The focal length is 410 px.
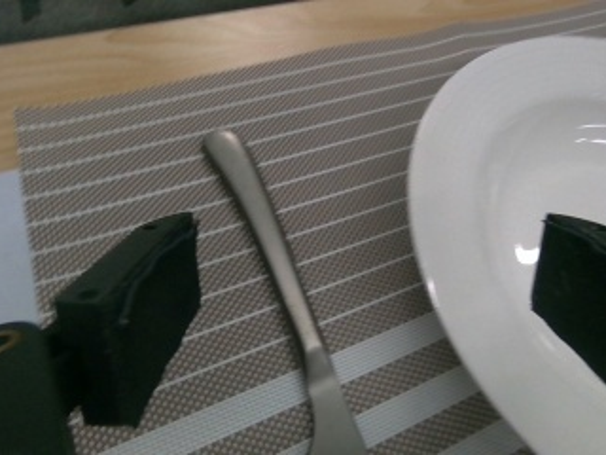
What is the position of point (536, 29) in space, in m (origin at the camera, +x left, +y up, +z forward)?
(-0.153, 0.129, 0.259)

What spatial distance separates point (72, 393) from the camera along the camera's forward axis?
6.7 cm

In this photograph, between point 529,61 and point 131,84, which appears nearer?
point 529,61

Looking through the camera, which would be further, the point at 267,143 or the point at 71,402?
the point at 267,143

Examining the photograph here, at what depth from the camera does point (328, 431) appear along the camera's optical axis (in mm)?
141

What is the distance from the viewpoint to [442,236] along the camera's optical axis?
0.143 m

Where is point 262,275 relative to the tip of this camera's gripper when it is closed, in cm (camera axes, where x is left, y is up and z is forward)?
(3.2, -1.7, 5.5)

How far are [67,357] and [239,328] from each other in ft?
0.301

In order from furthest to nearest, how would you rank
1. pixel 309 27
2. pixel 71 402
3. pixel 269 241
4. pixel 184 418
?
pixel 309 27 → pixel 269 241 → pixel 184 418 → pixel 71 402

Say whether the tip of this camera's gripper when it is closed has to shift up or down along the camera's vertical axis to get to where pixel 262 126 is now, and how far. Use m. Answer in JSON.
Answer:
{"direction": "up", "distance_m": 0.051}

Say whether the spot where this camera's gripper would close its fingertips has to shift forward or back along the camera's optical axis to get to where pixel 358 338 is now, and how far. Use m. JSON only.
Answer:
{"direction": "forward", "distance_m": 0.047}

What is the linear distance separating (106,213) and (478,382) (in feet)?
0.497

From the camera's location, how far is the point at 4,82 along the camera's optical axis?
223mm

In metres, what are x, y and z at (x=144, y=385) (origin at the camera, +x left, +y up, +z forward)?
(0.029, -0.029, 0.077)

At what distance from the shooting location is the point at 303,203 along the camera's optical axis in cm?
18.2

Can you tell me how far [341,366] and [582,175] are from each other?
0.495 ft

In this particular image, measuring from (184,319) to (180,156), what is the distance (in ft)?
0.367

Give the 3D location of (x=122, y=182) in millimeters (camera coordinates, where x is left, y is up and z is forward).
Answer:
(77, 19, 180)

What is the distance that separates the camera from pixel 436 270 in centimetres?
13.5

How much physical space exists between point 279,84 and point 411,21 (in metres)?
0.121

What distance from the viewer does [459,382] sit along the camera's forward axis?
0.502 feet

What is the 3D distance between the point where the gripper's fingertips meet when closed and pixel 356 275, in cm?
6.1

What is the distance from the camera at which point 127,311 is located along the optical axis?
70 millimetres

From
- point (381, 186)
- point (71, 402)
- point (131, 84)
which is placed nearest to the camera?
point (71, 402)

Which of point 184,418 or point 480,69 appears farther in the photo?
point 480,69

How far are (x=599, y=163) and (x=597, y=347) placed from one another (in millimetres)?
156

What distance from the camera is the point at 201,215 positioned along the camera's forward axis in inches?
6.91
